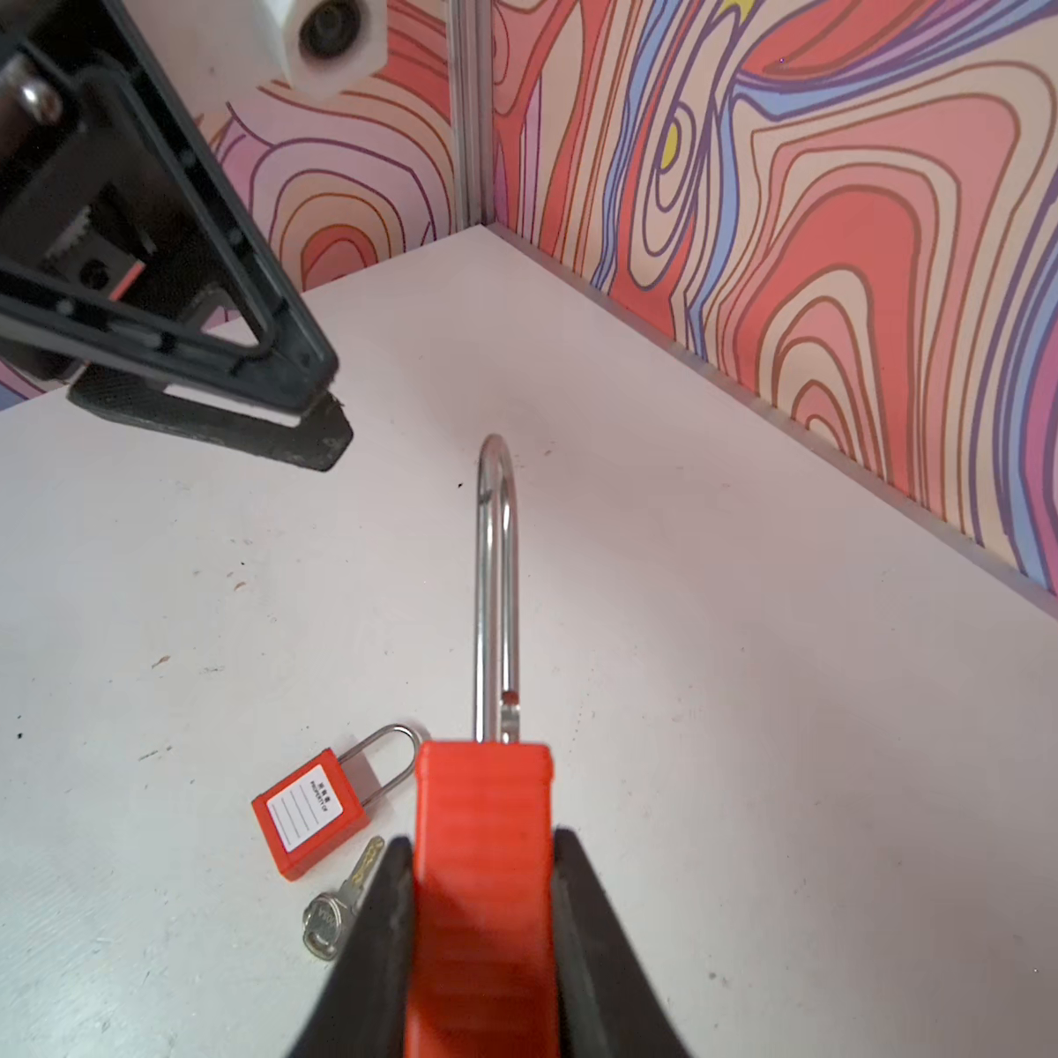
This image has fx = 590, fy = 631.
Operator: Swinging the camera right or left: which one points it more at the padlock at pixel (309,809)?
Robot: left
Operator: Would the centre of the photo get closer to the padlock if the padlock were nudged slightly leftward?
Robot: no
